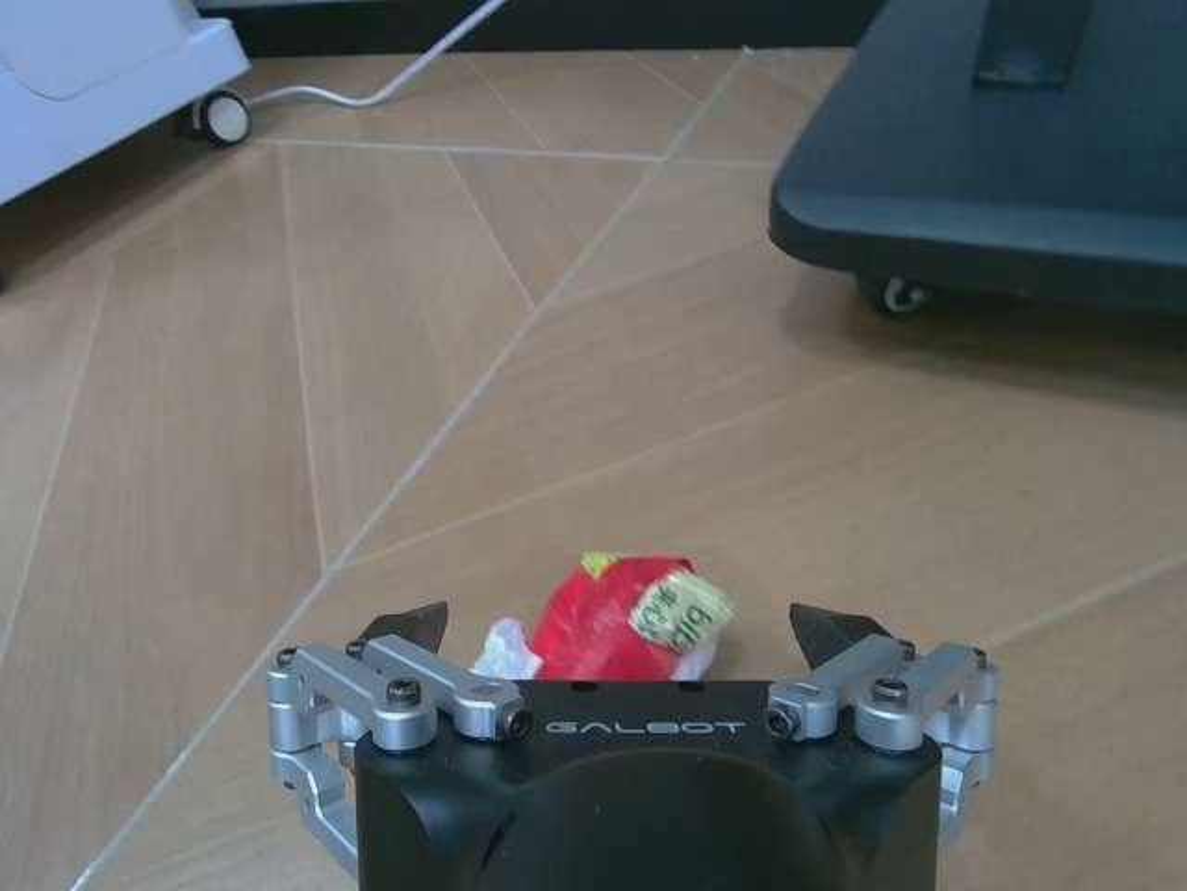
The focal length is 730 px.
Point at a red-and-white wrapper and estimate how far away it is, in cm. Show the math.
Position in the image: (612, 620)
Endpoints: (540, 616), (733, 616)
Apparent size = 733 - 540 = 193 px
True size: about 6.0 cm
Distance = focal length * true size / apparent size = 730 * 6.0 / 193 = 22.7 cm
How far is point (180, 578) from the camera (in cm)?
32.5
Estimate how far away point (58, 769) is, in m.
0.27
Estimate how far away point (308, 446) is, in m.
0.38
